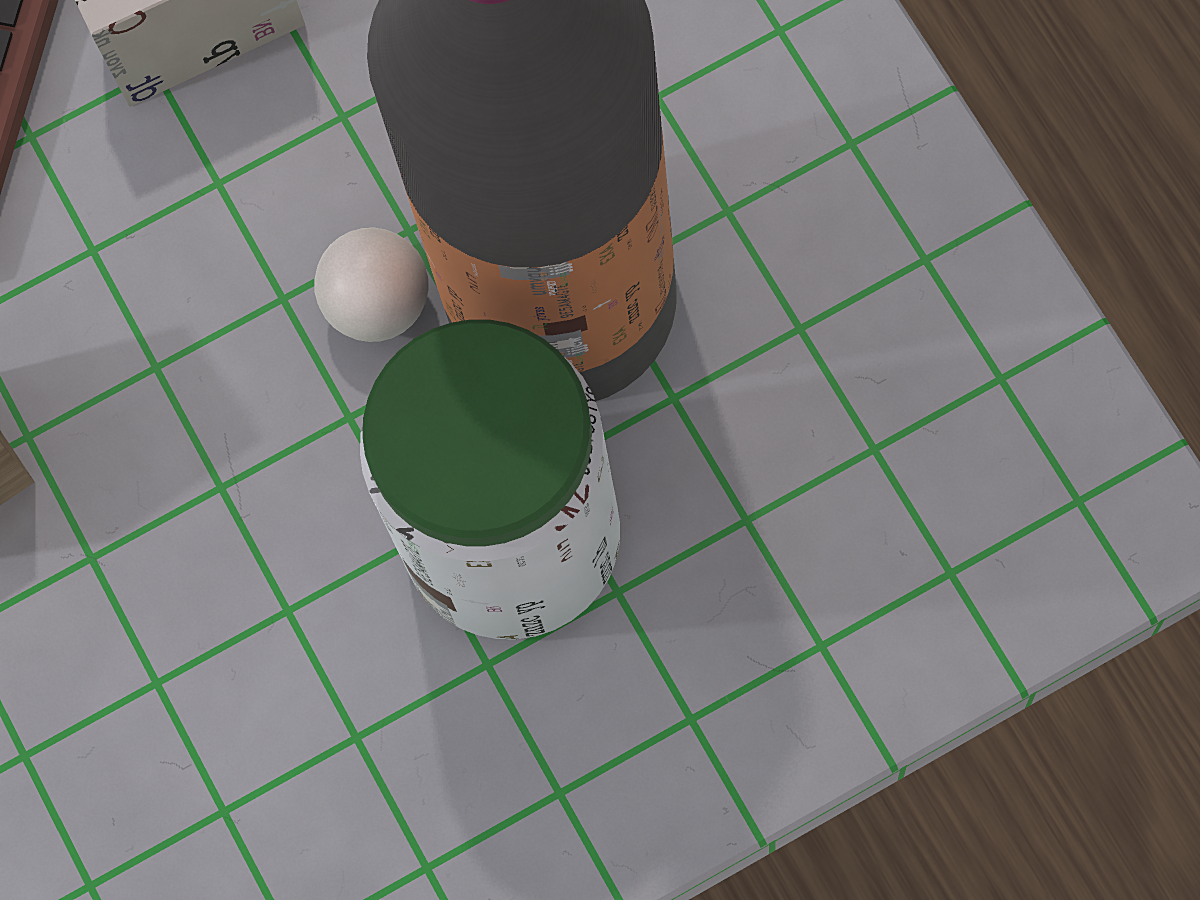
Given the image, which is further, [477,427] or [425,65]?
[477,427]

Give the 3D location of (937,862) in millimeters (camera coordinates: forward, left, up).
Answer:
(1971, -226, -276)

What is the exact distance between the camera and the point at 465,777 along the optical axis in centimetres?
107.3

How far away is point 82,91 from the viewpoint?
1158 millimetres

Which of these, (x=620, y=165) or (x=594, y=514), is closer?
(x=620, y=165)

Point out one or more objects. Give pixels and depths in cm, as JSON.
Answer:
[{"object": "ball", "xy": [371, 284], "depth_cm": 108.5}]

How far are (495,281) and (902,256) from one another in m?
0.206

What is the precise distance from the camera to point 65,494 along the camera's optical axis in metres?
1.112

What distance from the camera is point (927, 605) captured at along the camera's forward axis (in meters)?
1.081

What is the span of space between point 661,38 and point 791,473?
18.4cm

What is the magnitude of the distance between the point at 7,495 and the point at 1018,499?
0.379 metres

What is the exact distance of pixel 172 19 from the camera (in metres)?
1.107

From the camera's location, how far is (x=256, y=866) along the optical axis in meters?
1.068

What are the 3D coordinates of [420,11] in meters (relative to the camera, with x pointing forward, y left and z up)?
(0.863, 0.053, 0.129)

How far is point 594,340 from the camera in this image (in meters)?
1.044

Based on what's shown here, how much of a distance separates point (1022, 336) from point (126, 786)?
37.3 centimetres

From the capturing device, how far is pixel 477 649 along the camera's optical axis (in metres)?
1.086

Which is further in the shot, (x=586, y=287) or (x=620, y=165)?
(x=586, y=287)
